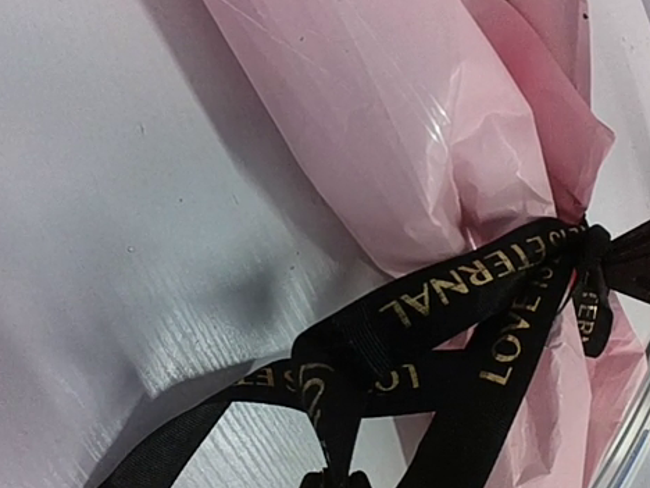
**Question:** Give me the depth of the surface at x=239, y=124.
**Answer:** 17.2 centimetres

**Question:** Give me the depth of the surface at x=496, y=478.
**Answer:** 17.9 centimetres

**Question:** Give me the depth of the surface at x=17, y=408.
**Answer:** 12.4 centimetres

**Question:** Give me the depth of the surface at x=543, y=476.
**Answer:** 18.1 centimetres

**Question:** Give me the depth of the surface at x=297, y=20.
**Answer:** 12.1 centimetres

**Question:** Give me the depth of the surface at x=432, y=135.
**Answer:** 13.1 centimetres

